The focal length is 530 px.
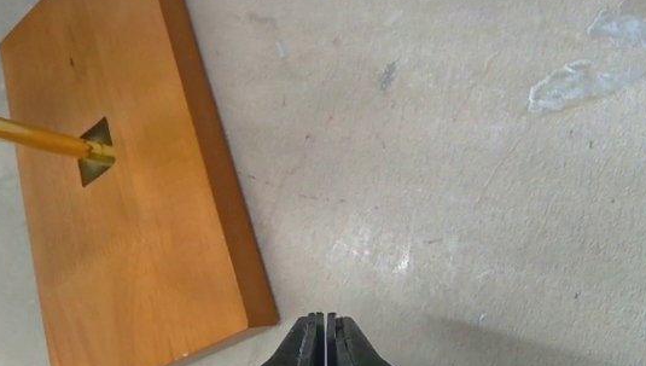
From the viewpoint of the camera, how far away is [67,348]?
237mm

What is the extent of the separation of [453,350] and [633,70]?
3.98 inches

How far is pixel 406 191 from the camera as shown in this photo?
7.29 inches

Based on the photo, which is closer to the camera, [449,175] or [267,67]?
[449,175]

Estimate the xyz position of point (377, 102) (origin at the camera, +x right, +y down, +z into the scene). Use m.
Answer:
(0.020, -0.030, 0.197)

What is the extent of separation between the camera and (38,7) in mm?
294

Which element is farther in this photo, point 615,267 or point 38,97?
point 38,97

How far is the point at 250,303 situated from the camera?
0.630 feet

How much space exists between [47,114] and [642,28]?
0.264 m

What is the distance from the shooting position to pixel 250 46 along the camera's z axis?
235 millimetres

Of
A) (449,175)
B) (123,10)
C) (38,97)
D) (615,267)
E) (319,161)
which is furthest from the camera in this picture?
(38,97)

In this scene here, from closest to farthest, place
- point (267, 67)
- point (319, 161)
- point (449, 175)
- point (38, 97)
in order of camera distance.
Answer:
point (449, 175), point (319, 161), point (267, 67), point (38, 97)

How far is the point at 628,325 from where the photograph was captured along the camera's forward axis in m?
0.143

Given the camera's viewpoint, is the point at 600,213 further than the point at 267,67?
No

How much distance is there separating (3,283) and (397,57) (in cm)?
26.8

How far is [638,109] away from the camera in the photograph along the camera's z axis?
15.2 centimetres

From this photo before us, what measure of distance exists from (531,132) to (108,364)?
192mm

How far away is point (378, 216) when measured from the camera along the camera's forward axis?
18.9 centimetres

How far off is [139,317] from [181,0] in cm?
14.8

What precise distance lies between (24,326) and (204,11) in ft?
0.659

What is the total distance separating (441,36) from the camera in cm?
18.9

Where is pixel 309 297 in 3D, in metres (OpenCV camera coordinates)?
(-0.005, 0.044, 0.198)

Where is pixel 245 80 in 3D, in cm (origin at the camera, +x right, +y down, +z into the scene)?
(-3.4, -4.4, 23.4)
